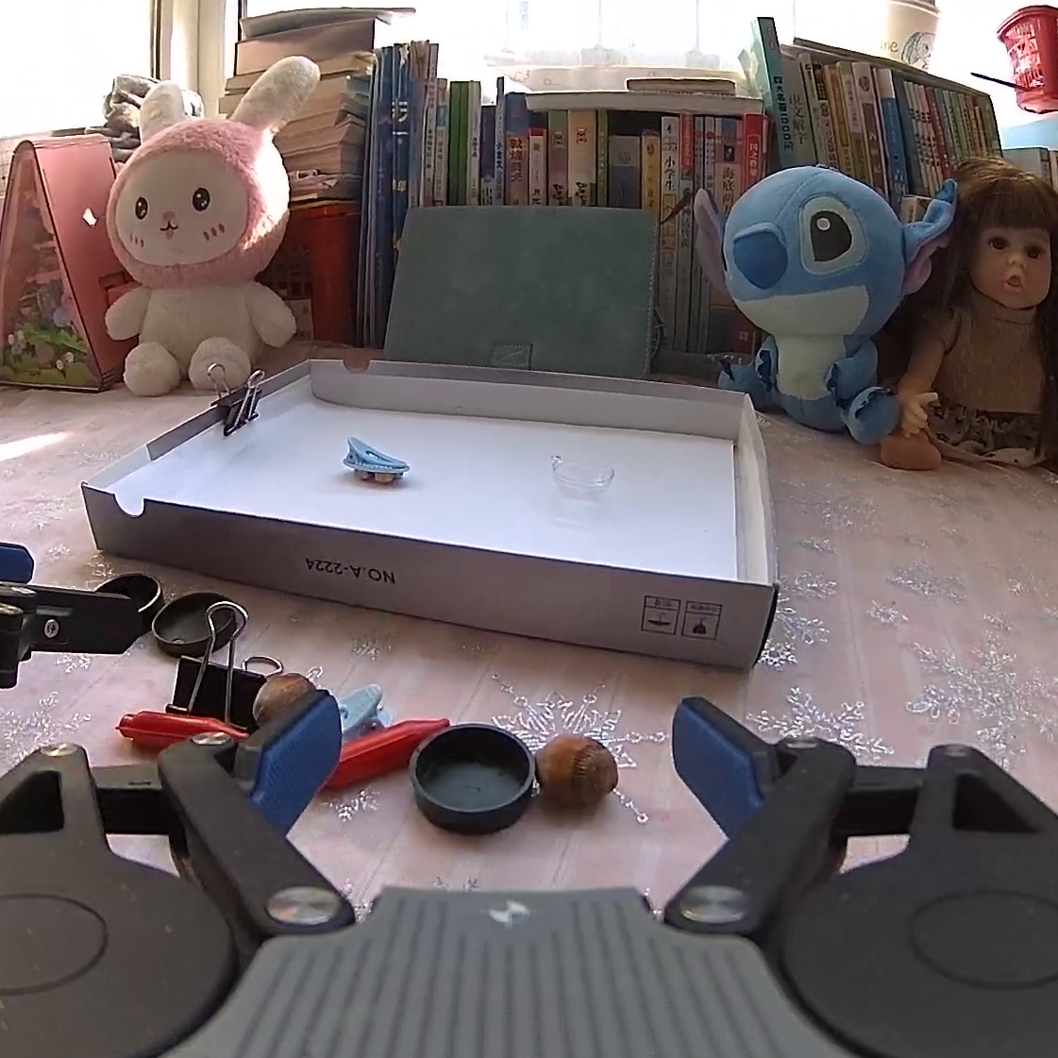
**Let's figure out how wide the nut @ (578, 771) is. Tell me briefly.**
Side to side, the width of the nut @ (578, 771) is about 22 mm.

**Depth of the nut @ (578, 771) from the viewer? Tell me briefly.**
Looking through the camera, the nut @ (578, 771) is about 179 mm away.

